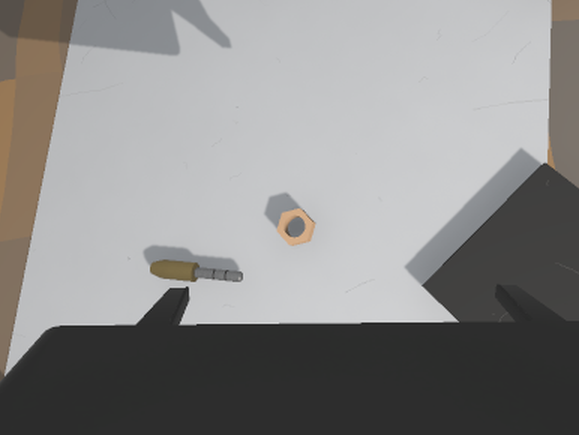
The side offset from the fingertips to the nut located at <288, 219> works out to 1.6 cm to the left.
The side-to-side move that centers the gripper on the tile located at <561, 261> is 12.2 cm to the right.
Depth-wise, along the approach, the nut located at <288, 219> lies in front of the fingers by 13.9 cm.
